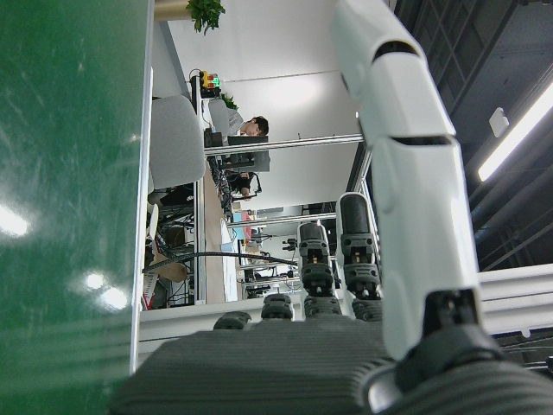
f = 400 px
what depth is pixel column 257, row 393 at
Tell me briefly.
Approximately 7.3 centimetres.
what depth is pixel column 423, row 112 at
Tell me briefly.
Approximately 8.0 centimetres.
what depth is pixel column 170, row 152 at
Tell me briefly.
Approximately 175.3 centimetres.
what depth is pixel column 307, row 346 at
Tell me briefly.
Approximately 8.5 centimetres.
